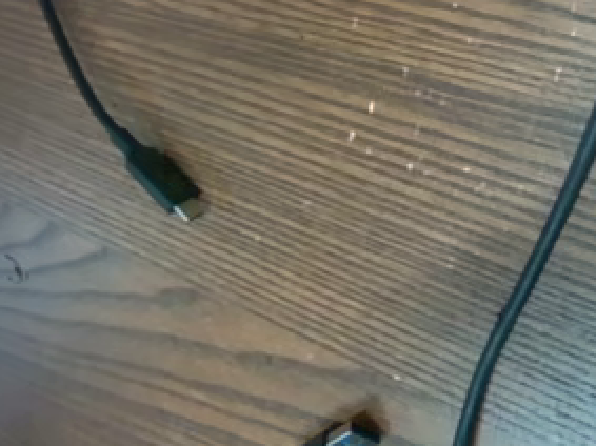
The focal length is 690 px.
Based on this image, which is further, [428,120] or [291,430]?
[291,430]

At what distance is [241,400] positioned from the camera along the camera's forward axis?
24.9 centimetres

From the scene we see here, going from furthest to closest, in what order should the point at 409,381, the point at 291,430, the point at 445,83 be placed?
1. the point at 291,430
2. the point at 409,381
3. the point at 445,83

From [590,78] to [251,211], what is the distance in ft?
0.379

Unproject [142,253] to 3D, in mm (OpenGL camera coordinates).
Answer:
(-55, -12, -266)

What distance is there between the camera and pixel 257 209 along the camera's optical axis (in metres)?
0.225

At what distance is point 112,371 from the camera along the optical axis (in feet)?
0.962

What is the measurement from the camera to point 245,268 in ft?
0.767

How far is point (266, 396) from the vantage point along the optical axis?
24.0 cm

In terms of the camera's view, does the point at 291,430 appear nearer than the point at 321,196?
No

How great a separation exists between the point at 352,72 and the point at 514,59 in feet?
0.157

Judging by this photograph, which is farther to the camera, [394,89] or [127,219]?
[127,219]

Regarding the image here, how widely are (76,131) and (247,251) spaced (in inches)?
3.49

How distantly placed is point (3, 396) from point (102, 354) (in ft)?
0.294

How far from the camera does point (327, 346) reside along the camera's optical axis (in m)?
0.218

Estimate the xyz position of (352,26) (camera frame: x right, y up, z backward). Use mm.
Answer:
(16, 54, -190)

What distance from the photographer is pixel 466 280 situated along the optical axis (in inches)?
7.17

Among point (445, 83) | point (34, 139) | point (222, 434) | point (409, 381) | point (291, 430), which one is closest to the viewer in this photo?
point (445, 83)

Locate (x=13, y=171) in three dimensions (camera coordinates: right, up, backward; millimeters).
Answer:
(-113, 21, -306)

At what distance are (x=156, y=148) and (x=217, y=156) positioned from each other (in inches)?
1.13

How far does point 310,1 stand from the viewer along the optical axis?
19.7cm

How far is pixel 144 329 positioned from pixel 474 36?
171 mm

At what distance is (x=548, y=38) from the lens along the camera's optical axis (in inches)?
6.14
